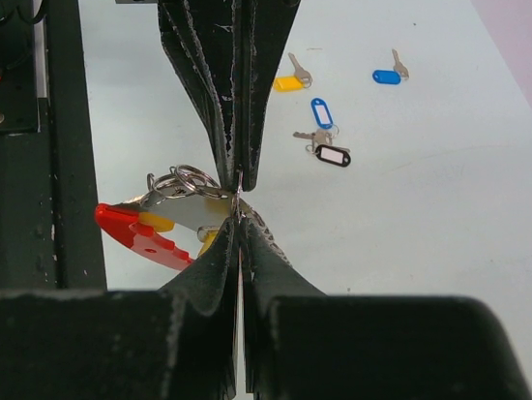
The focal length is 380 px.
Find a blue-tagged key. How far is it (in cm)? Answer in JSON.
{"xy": [319, 107], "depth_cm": 50.5}
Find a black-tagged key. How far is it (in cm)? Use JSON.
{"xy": [334, 155], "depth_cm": 47.8}
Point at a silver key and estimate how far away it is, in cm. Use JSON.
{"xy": [302, 75], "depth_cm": 51.9}
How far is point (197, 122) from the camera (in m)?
0.445
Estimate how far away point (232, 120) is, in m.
0.144
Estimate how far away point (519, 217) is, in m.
0.525
